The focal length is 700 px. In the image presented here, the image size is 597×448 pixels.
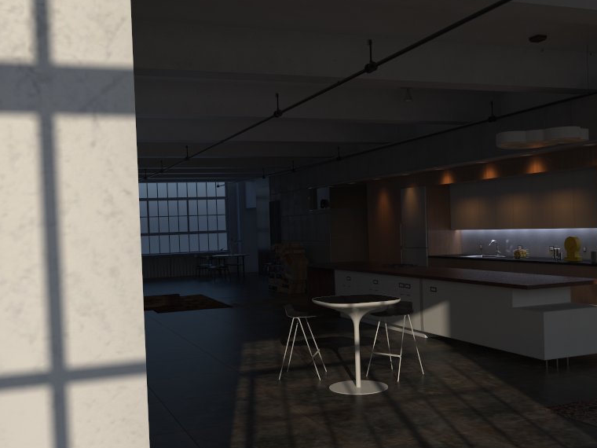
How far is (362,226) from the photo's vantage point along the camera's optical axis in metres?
17.6

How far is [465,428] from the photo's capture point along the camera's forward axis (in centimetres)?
575

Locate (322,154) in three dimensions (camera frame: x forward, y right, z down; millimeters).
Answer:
(17669, 601, -1753)

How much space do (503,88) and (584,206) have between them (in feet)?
8.89

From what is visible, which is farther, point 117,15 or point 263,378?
point 263,378

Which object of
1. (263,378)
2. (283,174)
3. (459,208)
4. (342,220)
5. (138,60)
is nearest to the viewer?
(138,60)

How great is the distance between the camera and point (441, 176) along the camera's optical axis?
13471 millimetres

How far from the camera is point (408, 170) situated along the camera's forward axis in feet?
44.9

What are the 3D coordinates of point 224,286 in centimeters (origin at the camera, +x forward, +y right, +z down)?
(2087, -224, 188)

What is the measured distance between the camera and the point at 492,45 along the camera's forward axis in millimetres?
9061

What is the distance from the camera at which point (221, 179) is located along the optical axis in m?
25.6

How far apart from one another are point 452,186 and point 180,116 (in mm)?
6055

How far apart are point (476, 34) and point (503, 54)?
83cm

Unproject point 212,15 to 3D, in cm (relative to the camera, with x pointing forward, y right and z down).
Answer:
(735, -90, -218)

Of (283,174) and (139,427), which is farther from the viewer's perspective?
(283,174)

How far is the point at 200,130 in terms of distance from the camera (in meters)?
13.6

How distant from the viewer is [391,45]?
336 inches

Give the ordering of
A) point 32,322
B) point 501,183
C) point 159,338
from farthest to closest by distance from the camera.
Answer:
1. point 501,183
2. point 159,338
3. point 32,322

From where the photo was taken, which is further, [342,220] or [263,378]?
[342,220]

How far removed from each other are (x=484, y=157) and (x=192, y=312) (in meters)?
6.79

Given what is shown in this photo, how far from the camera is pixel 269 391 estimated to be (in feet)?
24.0

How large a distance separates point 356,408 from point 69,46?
17.8 feet

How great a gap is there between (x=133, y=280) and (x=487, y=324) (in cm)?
779
